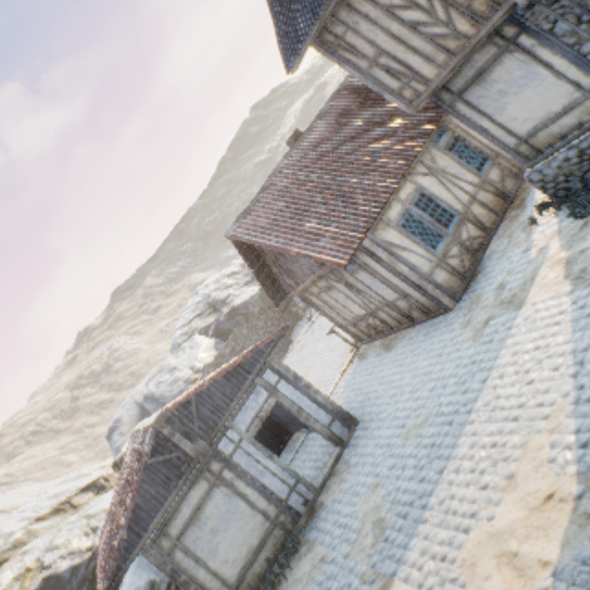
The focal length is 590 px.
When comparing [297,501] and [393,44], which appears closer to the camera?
[393,44]

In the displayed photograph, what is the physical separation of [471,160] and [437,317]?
4.72 meters

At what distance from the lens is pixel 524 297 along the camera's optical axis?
13.3 meters

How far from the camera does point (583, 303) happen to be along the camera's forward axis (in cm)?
1128

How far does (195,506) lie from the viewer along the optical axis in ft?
50.2

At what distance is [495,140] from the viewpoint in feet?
47.3

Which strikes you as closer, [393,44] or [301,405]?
[393,44]

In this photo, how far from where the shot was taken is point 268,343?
1679 cm

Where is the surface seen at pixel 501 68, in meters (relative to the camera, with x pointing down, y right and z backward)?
(-4.86, 4.28, -12.69)

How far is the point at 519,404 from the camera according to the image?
11.1 m

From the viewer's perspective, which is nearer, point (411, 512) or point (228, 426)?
point (411, 512)

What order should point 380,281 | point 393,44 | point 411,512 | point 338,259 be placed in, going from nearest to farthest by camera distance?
1. point 411,512
2. point 393,44
3. point 338,259
4. point 380,281

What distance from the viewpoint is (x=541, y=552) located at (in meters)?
8.57

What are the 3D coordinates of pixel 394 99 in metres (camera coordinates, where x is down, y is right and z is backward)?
(-4.76, 2.34, -14.14)

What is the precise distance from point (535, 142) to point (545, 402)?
20.9 ft

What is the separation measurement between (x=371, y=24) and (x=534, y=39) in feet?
10.5

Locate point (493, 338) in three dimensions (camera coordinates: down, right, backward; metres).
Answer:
(0.76, 4.02, -13.40)

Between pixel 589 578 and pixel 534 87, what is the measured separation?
9154mm

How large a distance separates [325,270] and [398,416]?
15.4 ft

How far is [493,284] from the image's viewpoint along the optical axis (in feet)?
49.7

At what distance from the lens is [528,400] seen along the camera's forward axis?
10891mm

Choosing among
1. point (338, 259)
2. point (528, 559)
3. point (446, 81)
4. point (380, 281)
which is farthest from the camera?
point (380, 281)

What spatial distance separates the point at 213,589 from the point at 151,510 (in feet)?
7.53
